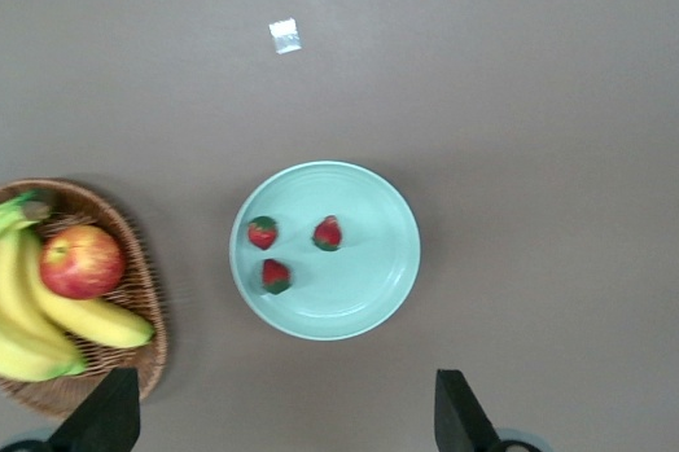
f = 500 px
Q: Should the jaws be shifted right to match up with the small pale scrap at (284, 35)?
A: no
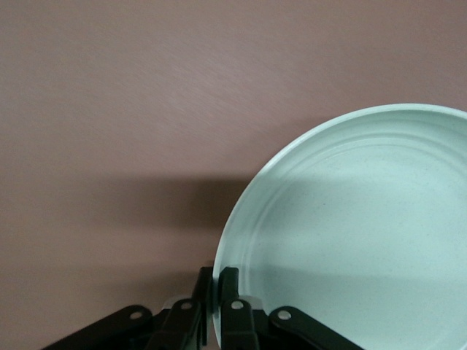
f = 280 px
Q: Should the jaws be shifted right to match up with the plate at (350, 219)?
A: yes
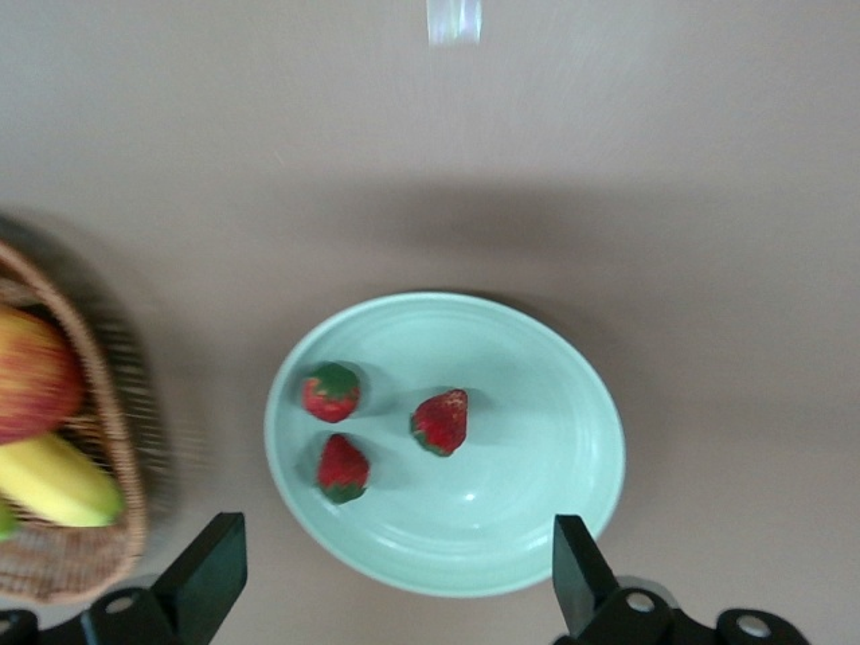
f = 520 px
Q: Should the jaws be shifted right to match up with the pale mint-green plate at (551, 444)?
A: yes
